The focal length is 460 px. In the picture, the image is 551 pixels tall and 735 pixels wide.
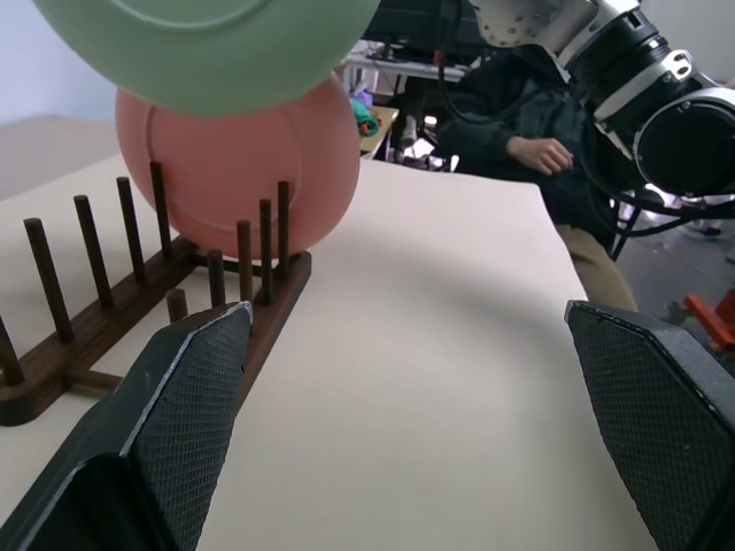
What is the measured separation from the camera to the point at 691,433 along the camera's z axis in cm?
6.4

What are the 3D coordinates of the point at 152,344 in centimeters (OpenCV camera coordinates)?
(-3.5, 1.1, 7.4)

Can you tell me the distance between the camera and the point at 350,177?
336 mm

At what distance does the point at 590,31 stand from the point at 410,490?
12.03 inches

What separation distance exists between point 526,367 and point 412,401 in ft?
0.31

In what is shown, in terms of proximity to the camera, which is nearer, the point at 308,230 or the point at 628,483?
the point at 628,483

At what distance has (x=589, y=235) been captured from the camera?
974mm

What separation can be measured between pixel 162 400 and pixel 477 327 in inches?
12.61

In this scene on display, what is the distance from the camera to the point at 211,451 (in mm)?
78

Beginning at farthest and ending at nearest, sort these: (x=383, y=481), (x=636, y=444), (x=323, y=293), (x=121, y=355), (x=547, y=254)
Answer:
(x=547, y=254)
(x=323, y=293)
(x=121, y=355)
(x=383, y=481)
(x=636, y=444)

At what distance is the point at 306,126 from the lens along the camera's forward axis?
1.003ft

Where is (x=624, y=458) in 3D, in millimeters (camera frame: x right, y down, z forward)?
(45, 32, 79)

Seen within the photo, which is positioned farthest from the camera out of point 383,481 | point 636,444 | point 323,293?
point 323,293

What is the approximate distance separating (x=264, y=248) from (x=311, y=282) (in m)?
0.08

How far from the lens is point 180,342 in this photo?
0.237 ft

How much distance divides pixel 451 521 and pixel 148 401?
0.20m

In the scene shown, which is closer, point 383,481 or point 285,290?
point 383,481

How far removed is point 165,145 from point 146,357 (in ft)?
0.98

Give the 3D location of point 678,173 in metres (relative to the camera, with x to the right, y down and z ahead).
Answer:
(0.196, -0.067, 0.280)

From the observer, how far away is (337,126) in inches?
12.29

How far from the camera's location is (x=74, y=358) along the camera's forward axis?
0.882ft

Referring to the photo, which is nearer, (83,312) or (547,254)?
(83,312)

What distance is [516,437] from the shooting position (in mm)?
267
